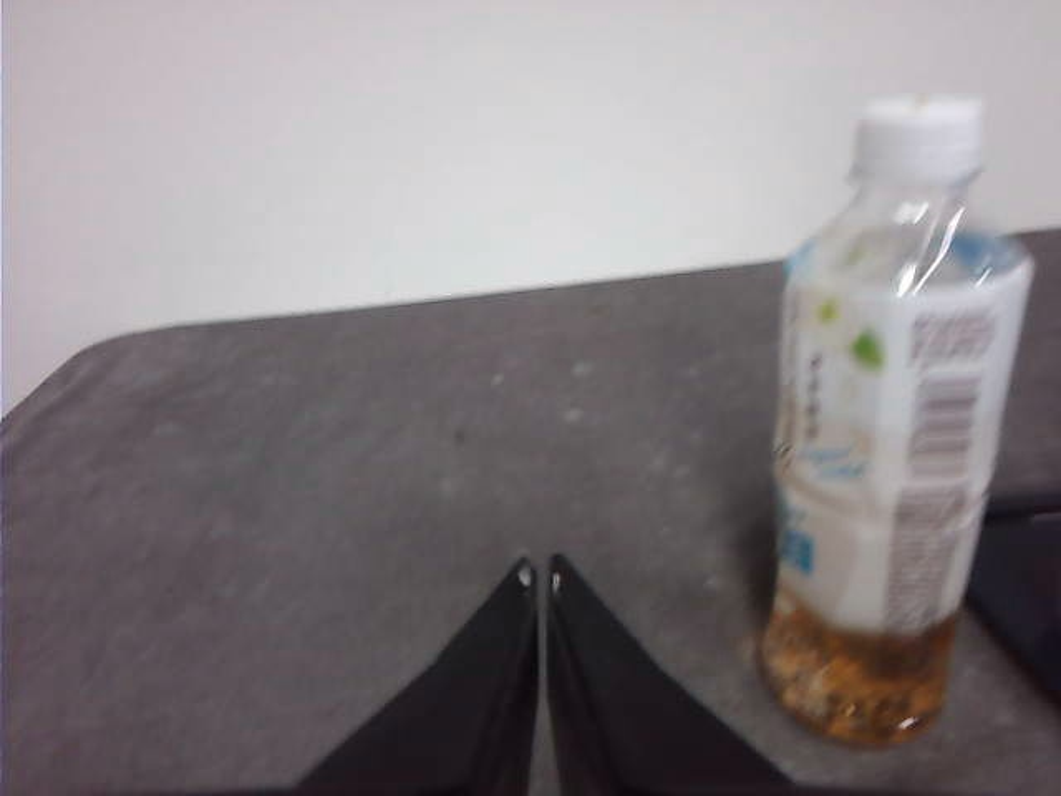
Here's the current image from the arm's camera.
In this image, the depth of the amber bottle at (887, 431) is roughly 8.3 inches.
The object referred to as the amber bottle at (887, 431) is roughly 8.2 inches long.
